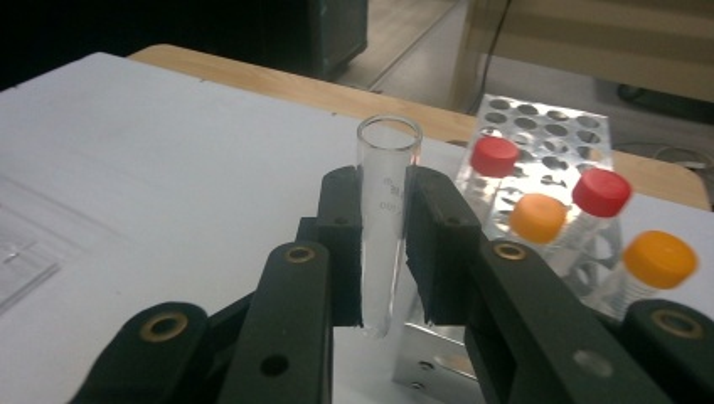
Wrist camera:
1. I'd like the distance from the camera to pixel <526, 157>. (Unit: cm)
Estimated at 26.5 cm.
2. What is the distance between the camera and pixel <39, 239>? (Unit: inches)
Estimated at 11.6 in.
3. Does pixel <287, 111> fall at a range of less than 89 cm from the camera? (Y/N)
Y.
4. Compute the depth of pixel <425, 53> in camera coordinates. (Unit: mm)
2255 mm, roughly.
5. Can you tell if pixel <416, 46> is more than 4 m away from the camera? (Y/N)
N.
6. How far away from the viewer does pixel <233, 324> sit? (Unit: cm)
6.7 cm, roughly.
